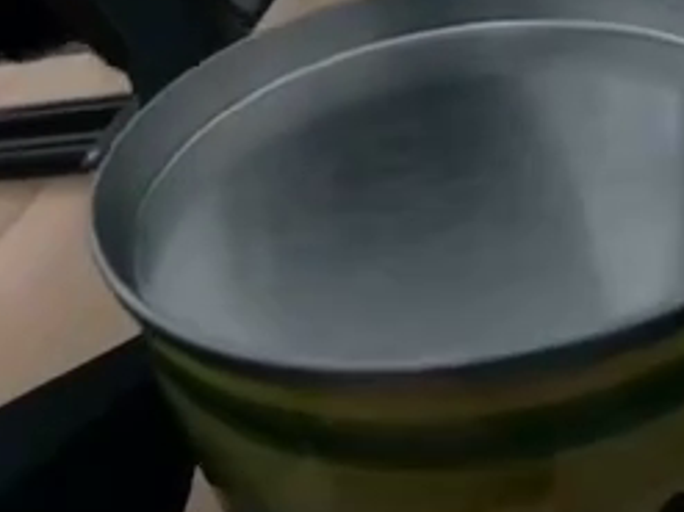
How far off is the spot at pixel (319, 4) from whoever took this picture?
Its depth is about 39 cm.
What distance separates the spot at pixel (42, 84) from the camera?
78 cm, roughly.
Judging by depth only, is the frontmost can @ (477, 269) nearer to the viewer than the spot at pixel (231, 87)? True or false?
True.
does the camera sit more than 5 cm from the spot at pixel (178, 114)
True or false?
True.
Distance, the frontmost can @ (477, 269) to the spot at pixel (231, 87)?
The distance is about 5 cm.
